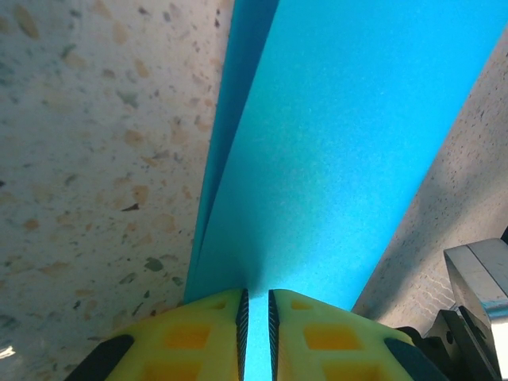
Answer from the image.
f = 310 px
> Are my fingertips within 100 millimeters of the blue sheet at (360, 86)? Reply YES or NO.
YES
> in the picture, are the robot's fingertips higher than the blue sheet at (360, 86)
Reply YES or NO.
NO
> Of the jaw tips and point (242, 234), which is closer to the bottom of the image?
the jaw tips
